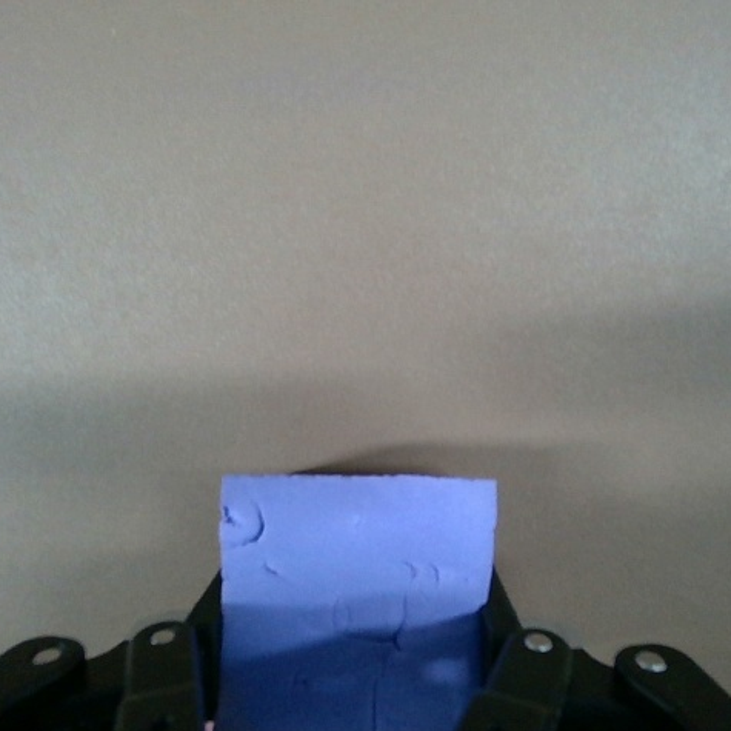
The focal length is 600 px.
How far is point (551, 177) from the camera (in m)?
0.169
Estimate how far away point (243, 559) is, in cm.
12.4
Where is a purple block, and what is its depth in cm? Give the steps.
Location: (357, 576)
Endpoints: (223, 607), (480, 607)
Size in the image = 480 − 223 = 257 px
Actual size ≈ 5.4 cm
Distance from the camera = focal length × actual size / size in the image = 600 × 5.4 / 257 = 12.6 cm
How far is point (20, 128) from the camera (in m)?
0.173
